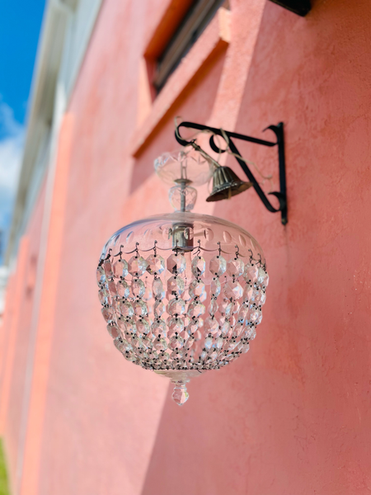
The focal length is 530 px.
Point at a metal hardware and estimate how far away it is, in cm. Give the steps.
Position in the image: (243, 164)
Endpoints: (181, 122), (285, 187)
Size in the image = √((285 - 181)² + (187 - 122)²) = 123 px
Physical size ≈ 17.4 cm
Distance from the camera = focal length · physical size / size in the image = 530 · 17.4 / 123 = 75.0 cm
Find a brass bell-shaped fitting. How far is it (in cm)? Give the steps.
Position in the image: (226, 185)
Endpoints: (206, 200), (251, 182)
Size in the image = √((251 - 206)² + (200 - 182)²) = 48 px
Physical size ≈ 6.3 cm
Distance from the camera = focal length · physical size / size in the image = 530 · 6.3 / 48 = 69.6 cm
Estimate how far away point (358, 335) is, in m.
0.611
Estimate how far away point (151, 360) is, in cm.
56.2
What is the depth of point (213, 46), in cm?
101.5
